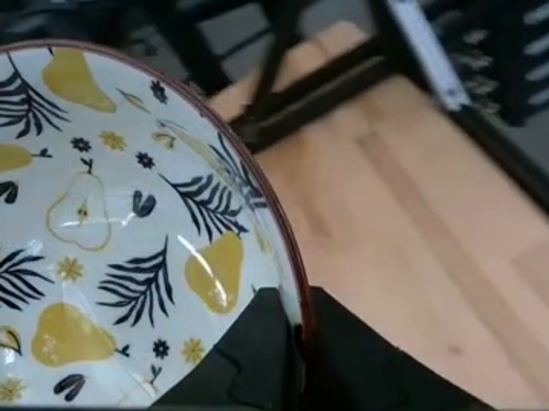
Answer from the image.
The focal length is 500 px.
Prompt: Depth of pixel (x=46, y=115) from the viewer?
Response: In this image, the depth of pixel (x=46, y=115) is roughly 13 cm.

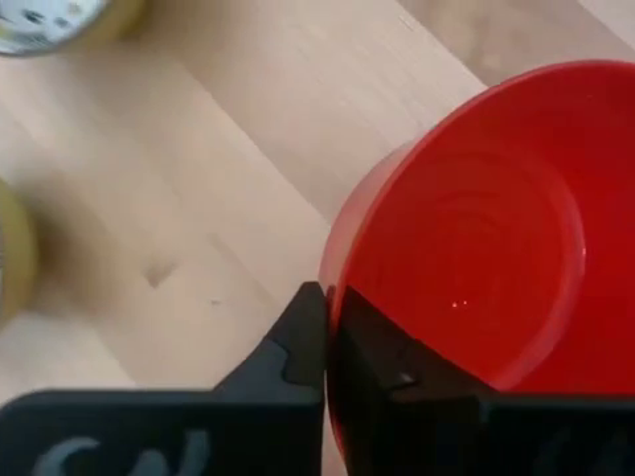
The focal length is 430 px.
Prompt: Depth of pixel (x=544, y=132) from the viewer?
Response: In this image, the depth of pixel (x=544, y=132) is roughly 13 cm.

